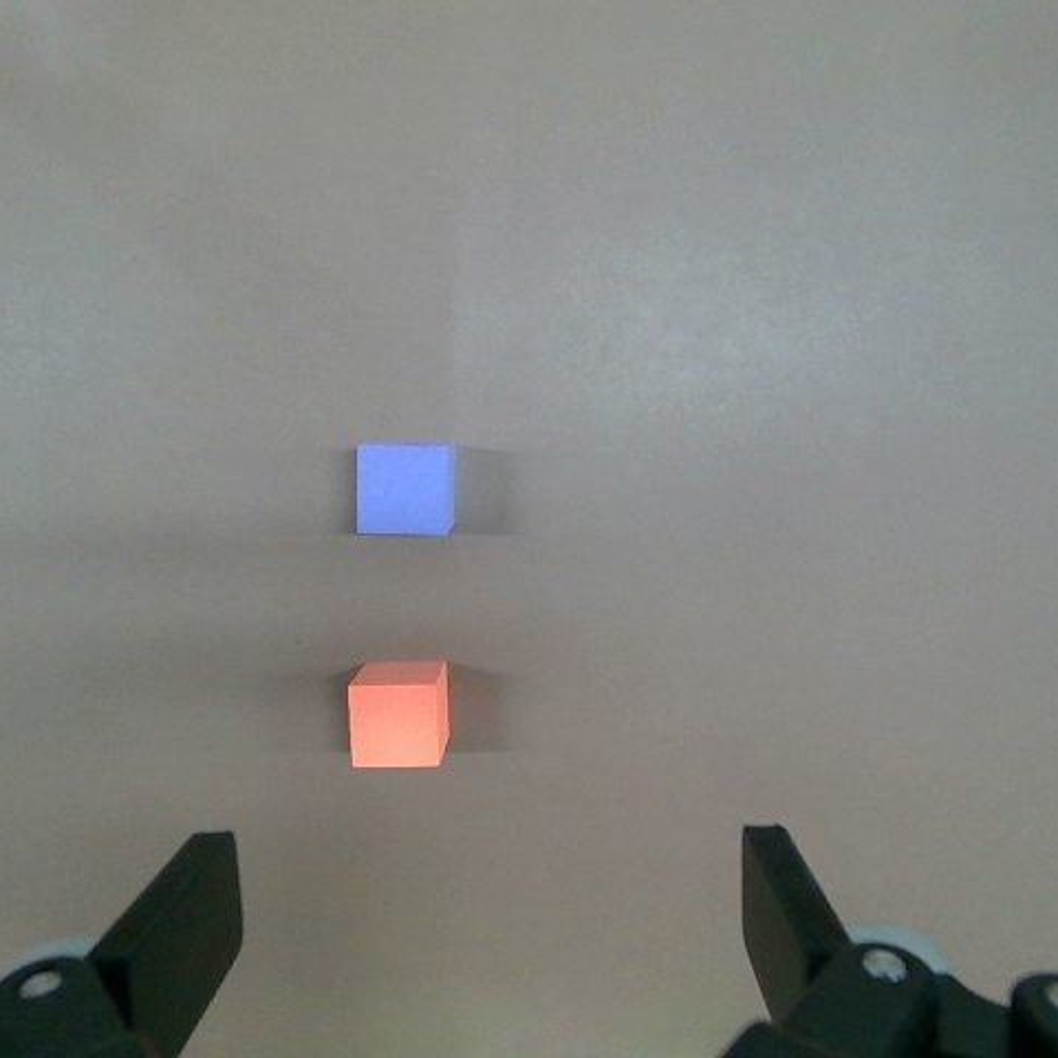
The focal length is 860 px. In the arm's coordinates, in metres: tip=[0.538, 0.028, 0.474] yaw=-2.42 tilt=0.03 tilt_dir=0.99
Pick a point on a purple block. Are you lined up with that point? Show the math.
Purple block: at (408, 492)
Going straight down, the gripper lands at: (544, 533)
Offset right in the picture ≈ -0.089 m
Offset up in the picture ≈ 0.037 m
Picture right, in the arm's axes = (cos(yaw), sin(yaw)) = (cos(-2.42), sin(-2.42)) = (-0.751, -0.661)
Picture up, in the arm's axes = (-sin(yaw), cos(yaw)) = (0.661, -0.751)
Move = offset right × picture right + offset up × picture up = -0.089 × (-0.751, -0.661) + 0.037 × (0.661, -0.751) = (0.091, 0.031) m
New position = tip + move = (0.538, 0.028) + (0.091, 0.031) = (0.629, 0.059) m
Distance to move = √(0.091² + 0.031²) = 0.096 m
Lined up (within 0.02 m)? 0.096 ≥ 0.02, so no
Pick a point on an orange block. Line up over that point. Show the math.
Orange block: at (400, 715)
Going straight down, the gripper lands at: (544, 533)
Offset right in the picture ≈ -0.101 m
Offset up in the picture ≈ -0.119 m
Picture right, in the arm's axes = (cos(yaw), sin(yaw)) = (cos(-2.42), sin(-2.42)) = (-0.751, -0.661)
Picture up, in the arm's axes = (-sin(yaw), cos(yaw)) = (0.661, -0.751)
Move = offset right × picture right + offset up × picture up = -0.101 × (-0.751, -0.661) + (-0.119) × (0.661, -0.751) = (-0.003, 0.156) m
New position = tip + move = (0.538, 0.028) + (-0.003, 0.156) = (0.535, 0.184) m
Distance to move = √((-0.003)² + 0.156²) = 0.156 m
Lined up already (within 0.02 m)? 0.156 ≥ 0.02, so no
